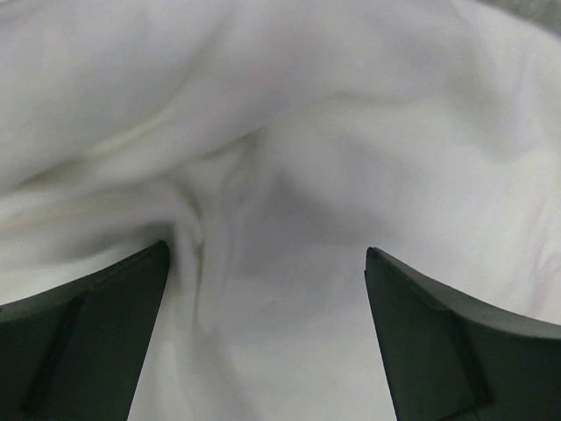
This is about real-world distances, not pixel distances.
The direct distance between the point at [93, 37] and the point at [158, 401] works out to 17.9cm.
For the point at [93, 37] versus the point at [182, 253], closer to the camera is the point at [93, 37].
Along the depth axis, the point at [256, 43] lies beyond the point at [30, 316] by 6.1cm.
In the real scene, the point at [30, 316] and the point at [468, 66] are separated by 19.4cm, point to point.
